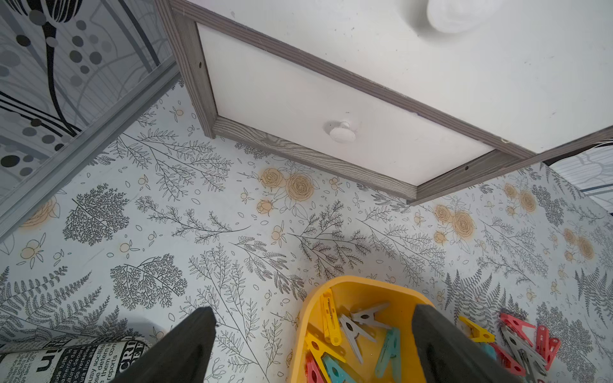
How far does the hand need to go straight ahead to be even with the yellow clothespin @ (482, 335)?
~12.2 cm

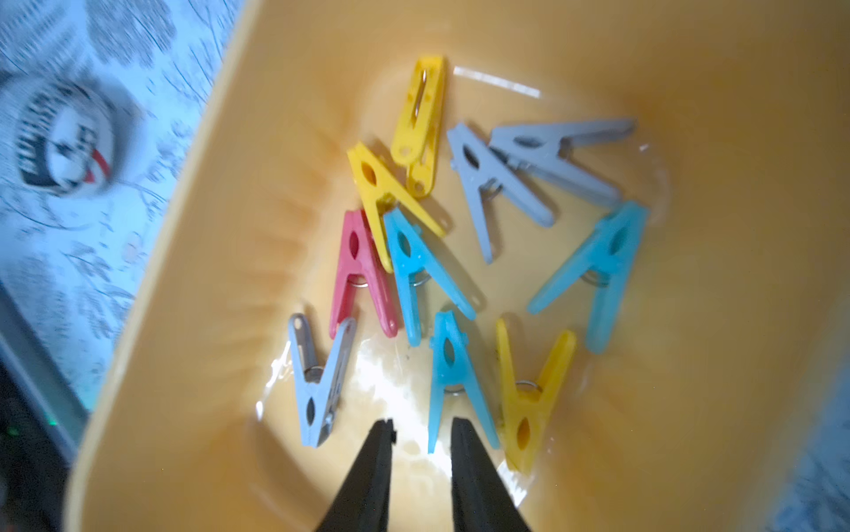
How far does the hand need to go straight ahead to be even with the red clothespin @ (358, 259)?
~5.8 cm

